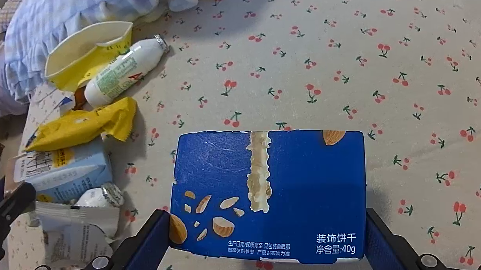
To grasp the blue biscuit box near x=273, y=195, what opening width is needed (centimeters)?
5.7 centimeters.
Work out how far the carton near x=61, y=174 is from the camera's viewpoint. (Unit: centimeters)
16.3 centimeters.
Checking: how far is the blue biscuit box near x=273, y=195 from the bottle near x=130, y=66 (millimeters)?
227 millimeters.
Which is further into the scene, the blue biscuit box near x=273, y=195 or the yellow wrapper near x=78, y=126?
The yellow wrapper.
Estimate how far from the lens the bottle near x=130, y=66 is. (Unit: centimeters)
23.0 centimeters.
